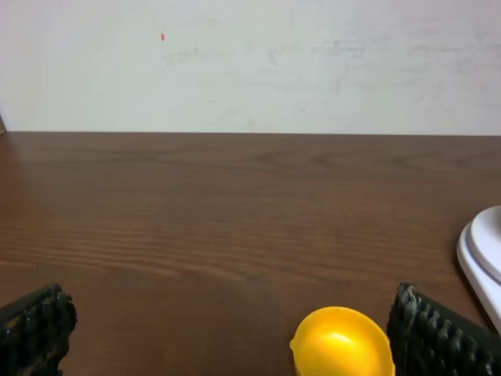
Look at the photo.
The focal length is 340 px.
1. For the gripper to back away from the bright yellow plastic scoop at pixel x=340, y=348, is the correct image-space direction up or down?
up
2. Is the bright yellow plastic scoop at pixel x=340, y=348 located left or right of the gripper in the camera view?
right
